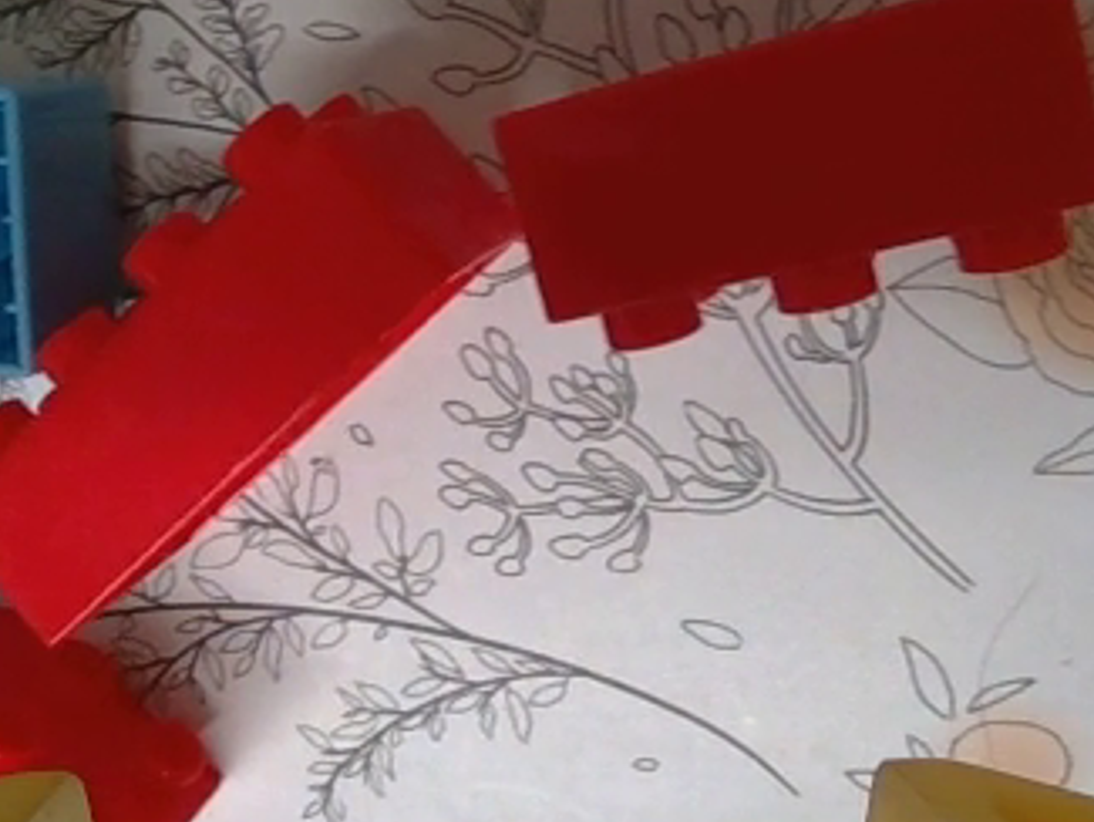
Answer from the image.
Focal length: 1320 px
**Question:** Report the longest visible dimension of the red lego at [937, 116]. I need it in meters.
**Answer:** 0.047 meters.

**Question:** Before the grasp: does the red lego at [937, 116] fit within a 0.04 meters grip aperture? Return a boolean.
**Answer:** True

